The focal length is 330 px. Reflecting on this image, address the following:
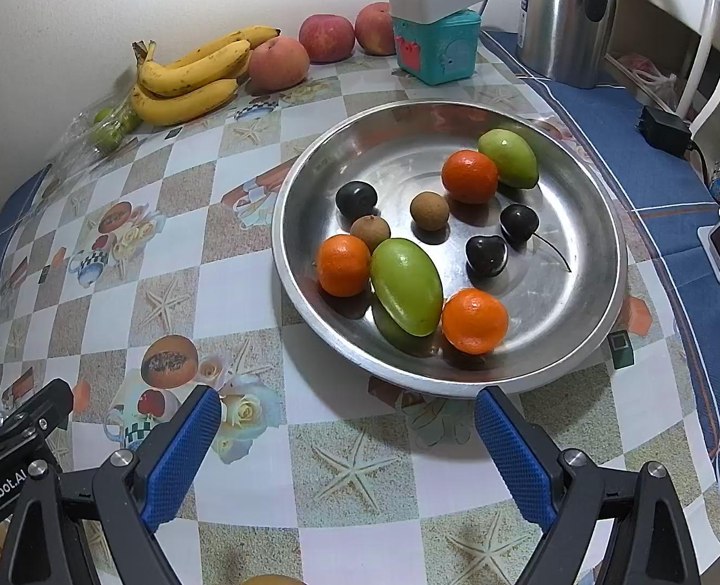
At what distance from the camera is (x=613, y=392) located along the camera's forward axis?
15.4 centimetres

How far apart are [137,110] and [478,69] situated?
442 mm

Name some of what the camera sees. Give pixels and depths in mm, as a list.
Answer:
- steel dish [590, 229]: 189 mm
- desk [250, 283]: 219 mm

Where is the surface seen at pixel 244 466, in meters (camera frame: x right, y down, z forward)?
(-0.066, 0.101, 0.164)

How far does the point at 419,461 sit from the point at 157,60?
59.9 cm

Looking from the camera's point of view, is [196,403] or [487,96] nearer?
[196,403]

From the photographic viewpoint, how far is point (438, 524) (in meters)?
0.139

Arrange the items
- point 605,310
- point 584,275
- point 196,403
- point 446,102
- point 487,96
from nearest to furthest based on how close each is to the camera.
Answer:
1. point 196,403
2. point 605,310
3. point 584,275
4. point 446,102
5. point 487,96

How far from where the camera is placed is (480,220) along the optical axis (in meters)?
0.219

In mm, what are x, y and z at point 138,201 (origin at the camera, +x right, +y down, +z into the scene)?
(-230, -97, 281)

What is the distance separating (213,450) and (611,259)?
0.899 feet

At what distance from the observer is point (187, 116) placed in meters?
0.327

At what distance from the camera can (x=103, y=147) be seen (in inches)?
13.16

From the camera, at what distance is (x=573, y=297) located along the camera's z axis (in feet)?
0.591

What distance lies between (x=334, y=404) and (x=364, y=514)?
0.213ft

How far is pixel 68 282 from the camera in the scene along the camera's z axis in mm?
251

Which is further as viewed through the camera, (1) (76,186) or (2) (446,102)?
(1) (76,186)

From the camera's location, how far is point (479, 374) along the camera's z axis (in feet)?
0.511
